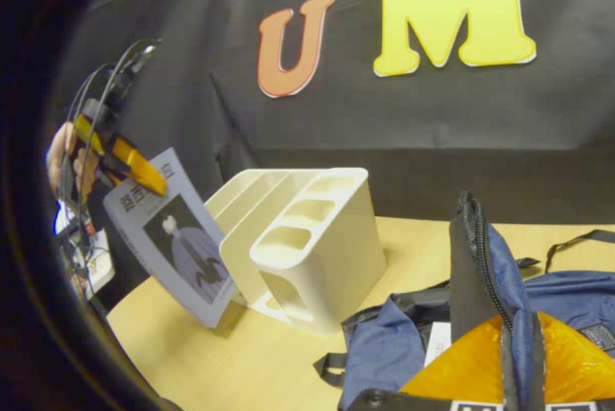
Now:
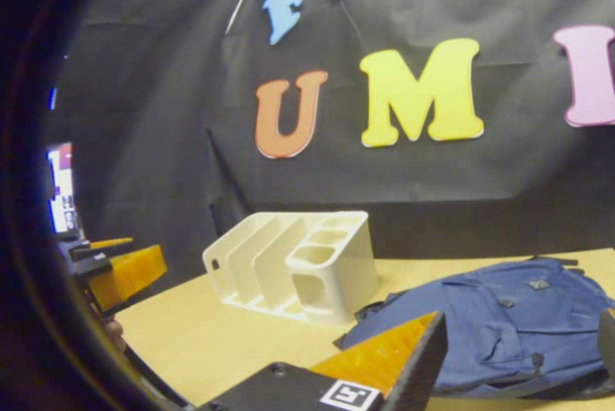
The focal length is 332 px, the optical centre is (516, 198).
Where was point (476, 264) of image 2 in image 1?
[517, 236]
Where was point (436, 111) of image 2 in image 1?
[469, 28]
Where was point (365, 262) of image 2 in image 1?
[361, 241]
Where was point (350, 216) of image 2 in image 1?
[345, 175]
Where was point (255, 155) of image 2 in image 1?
[257, 95]
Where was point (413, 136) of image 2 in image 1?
[439, 61]
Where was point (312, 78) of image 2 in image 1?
[317, 2]
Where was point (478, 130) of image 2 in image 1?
[528, 53]
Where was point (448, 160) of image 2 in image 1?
[485, 93]
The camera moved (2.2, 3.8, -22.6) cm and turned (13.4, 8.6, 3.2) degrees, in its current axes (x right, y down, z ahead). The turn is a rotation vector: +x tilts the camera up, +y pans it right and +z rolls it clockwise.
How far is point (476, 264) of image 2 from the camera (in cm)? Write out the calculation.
Match in image 1: (517, 236)
Lens distortion: too large to triangulate
Depth by eye ~ 83.8 cm
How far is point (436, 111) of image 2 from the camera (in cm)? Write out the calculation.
Match in image 1: (469, 28)
Lens distortion: too large to triangulate
Depth by eye ~ 82.7 cm
